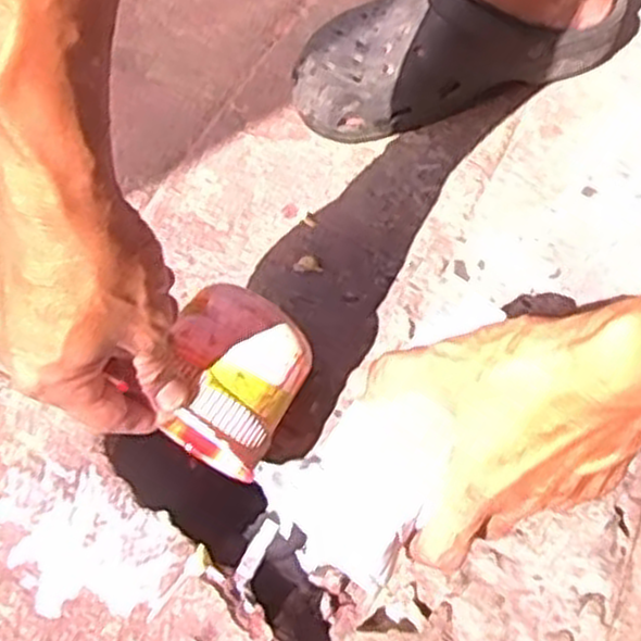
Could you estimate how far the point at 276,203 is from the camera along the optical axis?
0.612m

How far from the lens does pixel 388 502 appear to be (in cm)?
42.6

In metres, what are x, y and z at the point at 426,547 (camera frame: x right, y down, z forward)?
(0.050, 0.106, 0.415)

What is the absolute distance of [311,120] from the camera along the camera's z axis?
62.3 centimetres

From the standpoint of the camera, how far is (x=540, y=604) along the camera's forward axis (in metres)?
0.478

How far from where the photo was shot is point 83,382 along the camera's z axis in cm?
37.8

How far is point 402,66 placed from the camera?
618 millimetres

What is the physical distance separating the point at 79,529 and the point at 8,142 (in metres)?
0.272

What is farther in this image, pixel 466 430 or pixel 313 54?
pixel 313 54

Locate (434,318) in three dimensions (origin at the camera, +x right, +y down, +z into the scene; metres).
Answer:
(0.074, -0.001, 0.570)

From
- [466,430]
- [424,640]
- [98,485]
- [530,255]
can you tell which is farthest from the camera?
[530,255]

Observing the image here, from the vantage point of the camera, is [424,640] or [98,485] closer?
[424,640]

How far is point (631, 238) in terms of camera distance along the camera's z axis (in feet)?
1.995

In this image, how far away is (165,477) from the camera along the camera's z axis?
709mm

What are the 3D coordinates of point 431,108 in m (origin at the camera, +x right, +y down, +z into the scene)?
(0.083, -0.158, 0.640)

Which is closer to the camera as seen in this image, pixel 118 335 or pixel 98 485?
pixel 118 335

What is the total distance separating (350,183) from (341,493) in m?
0.259

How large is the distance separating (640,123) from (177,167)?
355 mm

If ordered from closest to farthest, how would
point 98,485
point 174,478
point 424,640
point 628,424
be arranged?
point 628,424 < point 424,640 < point 98,485 < point 174,478

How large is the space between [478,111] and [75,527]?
41.2cm

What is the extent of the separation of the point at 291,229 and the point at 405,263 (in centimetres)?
8.2

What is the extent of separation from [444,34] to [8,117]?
400 millimetres

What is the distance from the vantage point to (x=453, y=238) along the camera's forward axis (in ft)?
1.972
